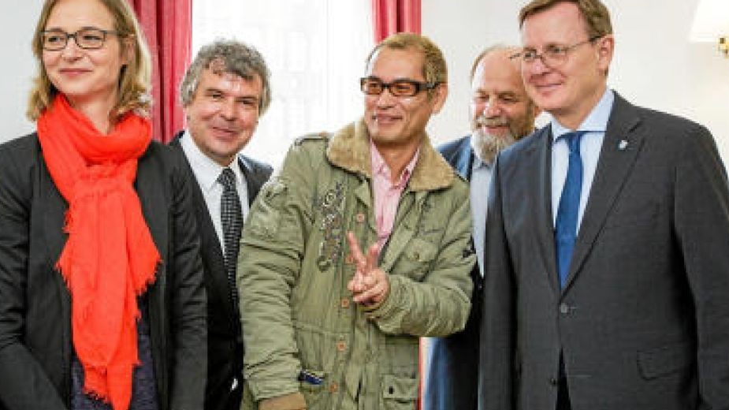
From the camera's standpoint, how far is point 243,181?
2056mm

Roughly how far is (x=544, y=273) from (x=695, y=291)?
29cm

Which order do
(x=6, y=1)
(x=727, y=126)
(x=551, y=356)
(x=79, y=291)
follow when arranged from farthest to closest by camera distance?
(x=727, y=126)
(x=6, y=1)
(x=551, y=356)
(x=79, y=291)

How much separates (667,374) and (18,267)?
1.26 meters

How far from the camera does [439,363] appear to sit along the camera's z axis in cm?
203

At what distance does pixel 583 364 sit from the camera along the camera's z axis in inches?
62.3

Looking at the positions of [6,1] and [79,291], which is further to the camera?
[6,1]

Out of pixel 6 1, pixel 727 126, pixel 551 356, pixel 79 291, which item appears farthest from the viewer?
pixel 727 126

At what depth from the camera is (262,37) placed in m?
3.49

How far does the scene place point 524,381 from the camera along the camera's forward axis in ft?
5.55

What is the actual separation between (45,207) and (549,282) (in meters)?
1.01

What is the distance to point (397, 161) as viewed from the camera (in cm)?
178

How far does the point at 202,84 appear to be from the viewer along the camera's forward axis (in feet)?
6.55

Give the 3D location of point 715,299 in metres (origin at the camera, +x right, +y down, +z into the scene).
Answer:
(0.69, 0.18, 1.53)

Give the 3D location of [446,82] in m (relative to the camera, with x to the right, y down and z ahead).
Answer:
(0.19, -0.29, 1.84)

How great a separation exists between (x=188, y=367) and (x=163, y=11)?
182cm

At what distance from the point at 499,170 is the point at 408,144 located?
0.23 m

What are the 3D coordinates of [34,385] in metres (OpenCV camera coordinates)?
(-0.56, 0.31, 1.31)

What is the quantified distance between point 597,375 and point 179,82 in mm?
2022

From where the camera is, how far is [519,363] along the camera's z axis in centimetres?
174

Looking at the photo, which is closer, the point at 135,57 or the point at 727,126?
the point at 135,57

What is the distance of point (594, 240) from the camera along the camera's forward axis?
5.17ft

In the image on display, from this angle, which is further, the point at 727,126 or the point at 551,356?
the point at 727,126
